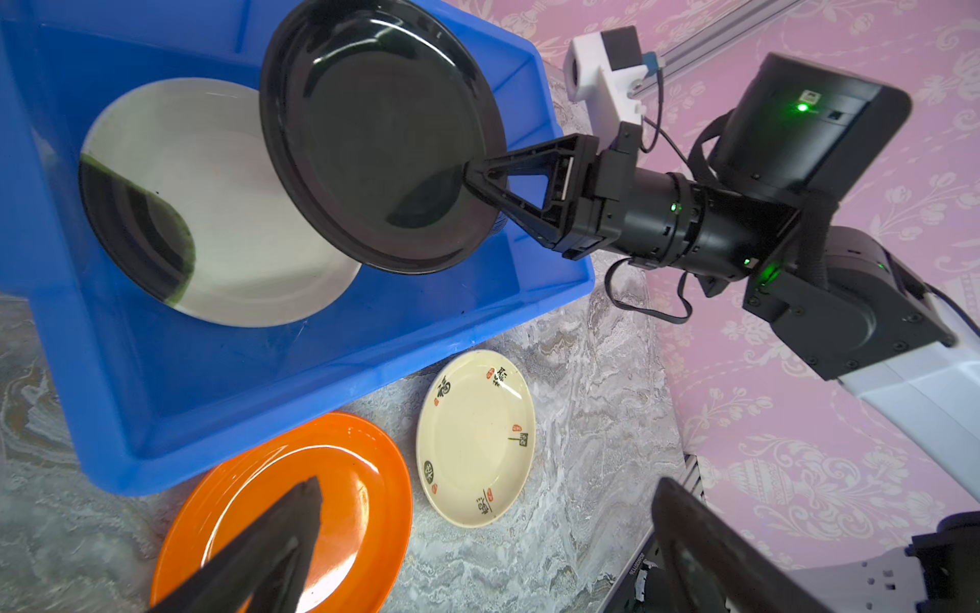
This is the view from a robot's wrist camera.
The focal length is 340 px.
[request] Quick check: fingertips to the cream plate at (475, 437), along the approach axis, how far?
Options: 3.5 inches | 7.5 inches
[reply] 7.5 inches
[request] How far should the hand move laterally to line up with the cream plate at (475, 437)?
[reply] 0.3 inches to the left
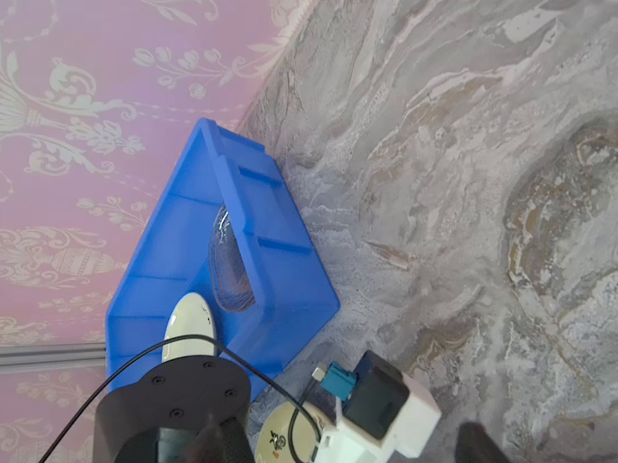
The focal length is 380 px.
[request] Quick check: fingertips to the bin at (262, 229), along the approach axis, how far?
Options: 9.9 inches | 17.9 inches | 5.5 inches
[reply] 9.9 inches
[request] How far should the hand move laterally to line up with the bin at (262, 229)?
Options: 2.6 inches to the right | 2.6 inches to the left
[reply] 2.6 inches to the left
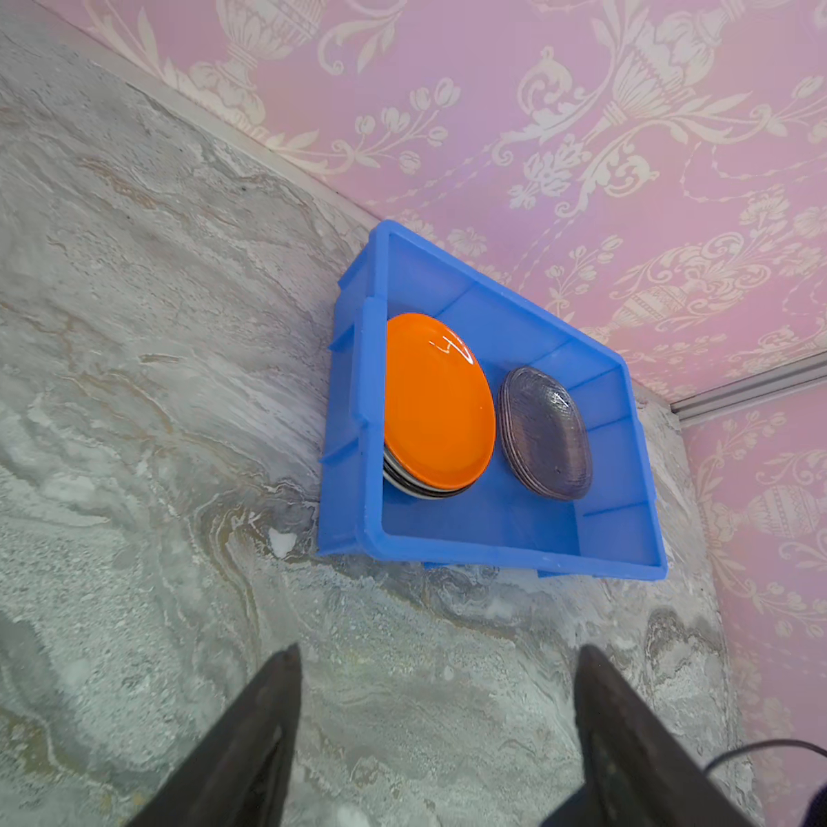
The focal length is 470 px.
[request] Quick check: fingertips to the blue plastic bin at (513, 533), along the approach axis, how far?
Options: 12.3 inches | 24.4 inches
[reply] 12.3 inches
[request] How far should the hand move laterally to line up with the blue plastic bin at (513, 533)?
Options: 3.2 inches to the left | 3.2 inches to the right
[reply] 3.2 inches to the right
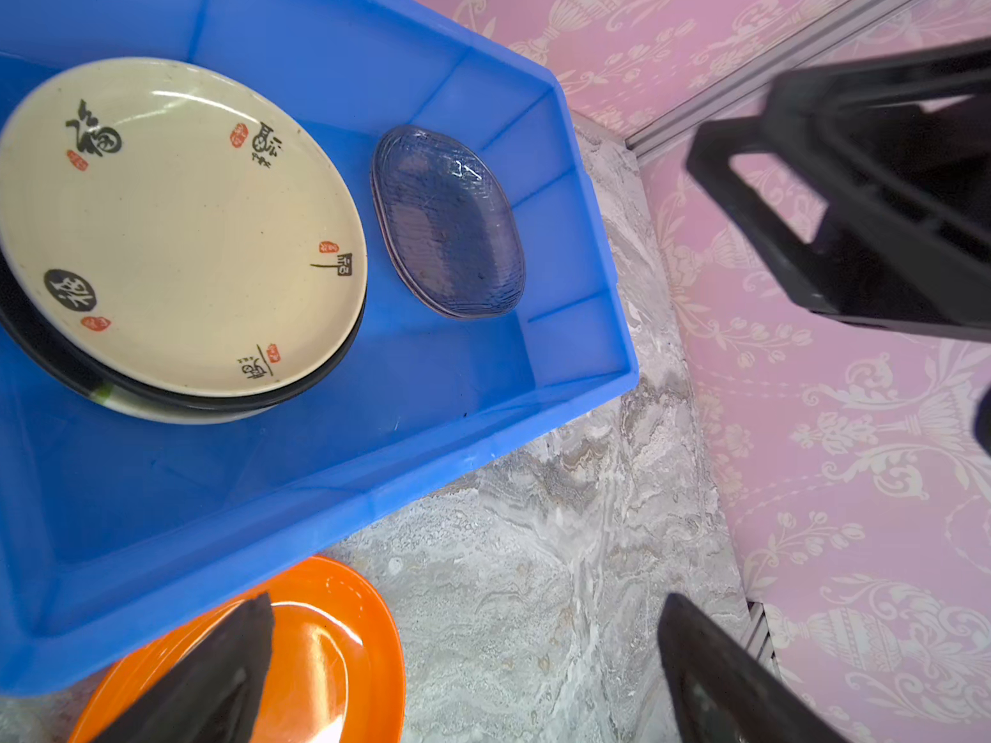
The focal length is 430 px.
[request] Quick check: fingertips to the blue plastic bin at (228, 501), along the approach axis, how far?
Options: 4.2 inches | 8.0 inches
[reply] 4.2 inches
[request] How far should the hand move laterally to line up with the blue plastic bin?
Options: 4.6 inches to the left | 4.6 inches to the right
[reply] 4.6 inches to the left
